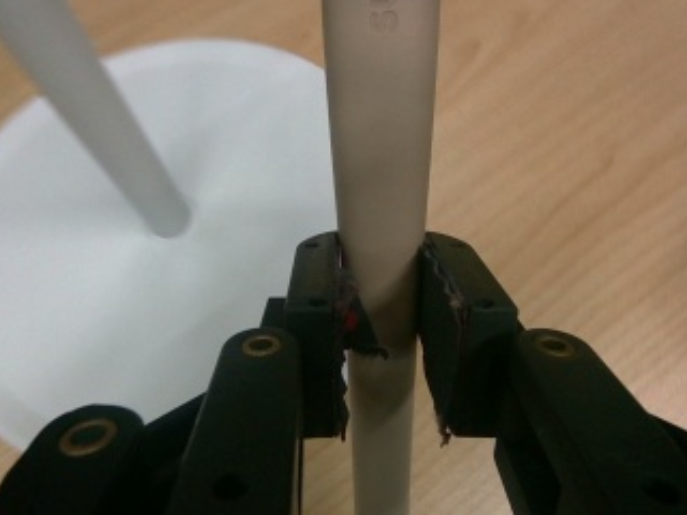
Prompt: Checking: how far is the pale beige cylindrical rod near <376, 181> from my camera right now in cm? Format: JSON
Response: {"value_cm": 8.4}

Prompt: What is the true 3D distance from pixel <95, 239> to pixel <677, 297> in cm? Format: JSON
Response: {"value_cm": 25.1}

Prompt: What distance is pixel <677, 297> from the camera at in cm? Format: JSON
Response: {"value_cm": 19.7}

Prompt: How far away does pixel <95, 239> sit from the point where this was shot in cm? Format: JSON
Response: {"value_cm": 20.2}

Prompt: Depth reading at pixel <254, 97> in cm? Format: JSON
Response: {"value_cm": 22.8}

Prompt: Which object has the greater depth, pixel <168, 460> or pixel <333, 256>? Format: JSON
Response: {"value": "pixel <333, 256>"}

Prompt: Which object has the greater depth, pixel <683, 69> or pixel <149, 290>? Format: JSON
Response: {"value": "pixel <683, 69>"}

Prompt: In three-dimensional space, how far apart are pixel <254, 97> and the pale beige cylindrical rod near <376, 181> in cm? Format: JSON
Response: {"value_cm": 16.5}

